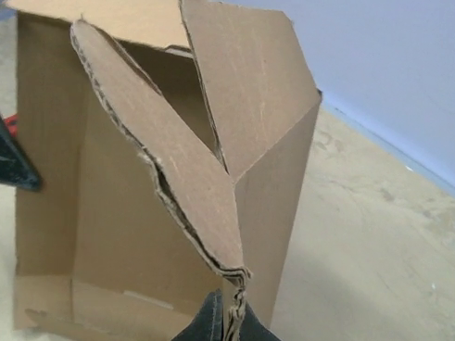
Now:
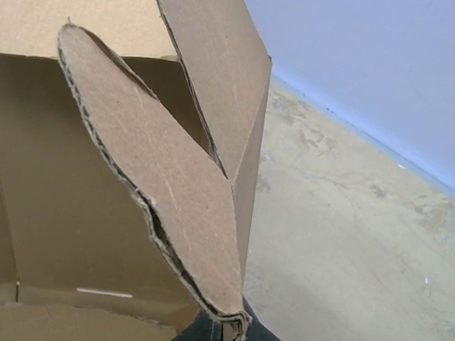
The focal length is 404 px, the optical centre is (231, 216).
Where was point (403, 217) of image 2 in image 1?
[411, 221]
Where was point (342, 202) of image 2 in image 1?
[351, 206]
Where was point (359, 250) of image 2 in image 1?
[367, 255]
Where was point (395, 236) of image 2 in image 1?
[403, 241]
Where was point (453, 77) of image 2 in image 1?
out of view
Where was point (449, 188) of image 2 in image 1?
out of view
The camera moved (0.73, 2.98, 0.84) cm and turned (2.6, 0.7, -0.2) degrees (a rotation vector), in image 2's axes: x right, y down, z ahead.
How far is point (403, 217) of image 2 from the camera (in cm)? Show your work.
In image 1: (411, 221)
Lens distortion: small
Corrected for the turn = (411, 221) rotated by (-2.6, -0.7, 0.2) degrees = (405, 240)
Disparity in y = 240 - 217 = 23 px
Pixels from centre = 240 - 216 = 24 px
Depth = (focal length * move down - pixels from centre * move ahead) / disparity = (404 * 2.98 - 24 * 0.84) / 23 = (1203.92 - 20.16) / 23 = 1183.76 / 23 = 51.5 cm
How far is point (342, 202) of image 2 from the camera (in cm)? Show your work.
In image 1: (351, 206)
Lens distortion: small
Corrected for the turn = (351, 206) rotated by (-2.6, -0.7, 0.2) degrees = (346, 225)
Disparity in y = 225 - 202 = 23 px
Pixels from centre = 225 - 216 = 9 px
Depth = (focal length * move down - pixels from centre * move ahead) / disparity = (404 * 2.98 - 9 * 0.84) / 23 = (1203.92 - 7.56) / 23 = 1196.36 / 23 = 52.0 cm
